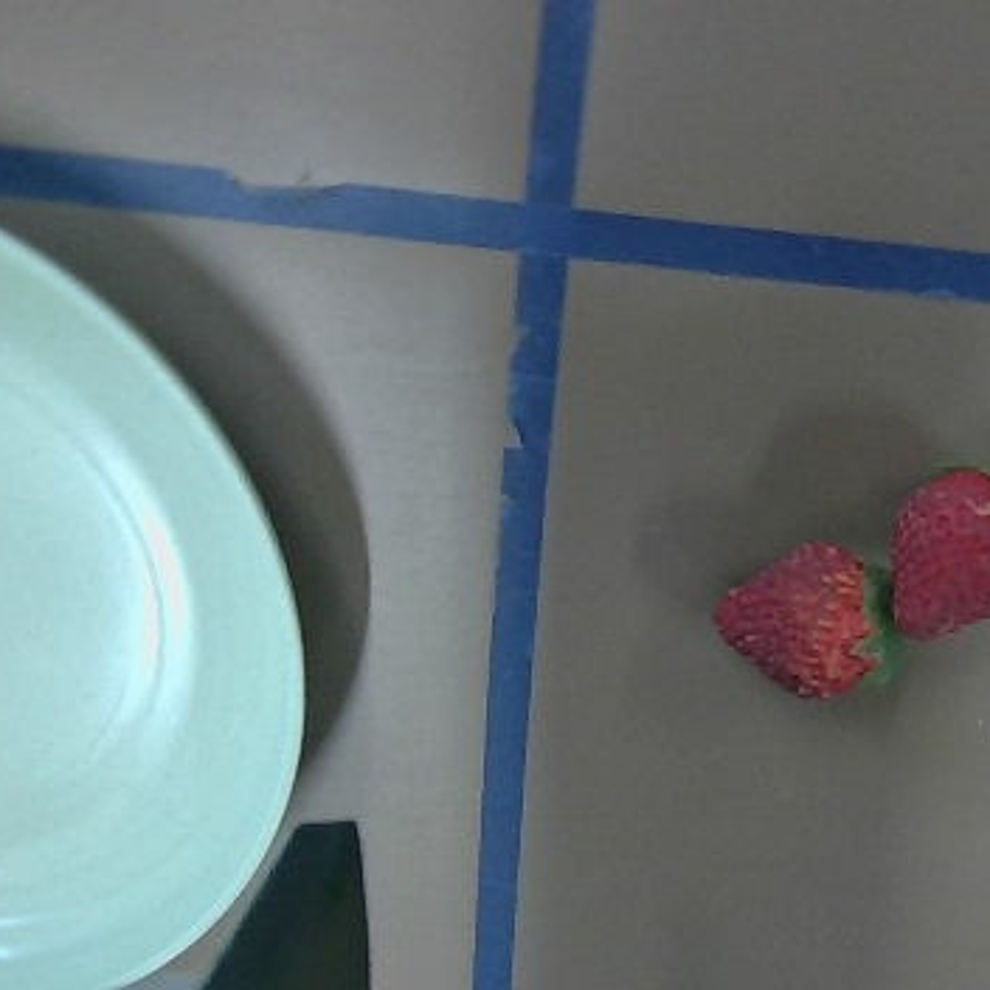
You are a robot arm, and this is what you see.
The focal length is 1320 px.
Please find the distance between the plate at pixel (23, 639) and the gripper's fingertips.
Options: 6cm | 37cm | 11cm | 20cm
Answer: 20cm
